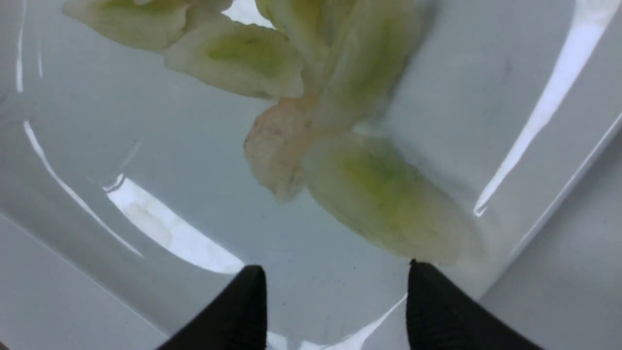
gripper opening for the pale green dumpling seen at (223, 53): 1.0 inches
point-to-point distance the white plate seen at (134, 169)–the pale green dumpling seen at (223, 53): 2.8 inches
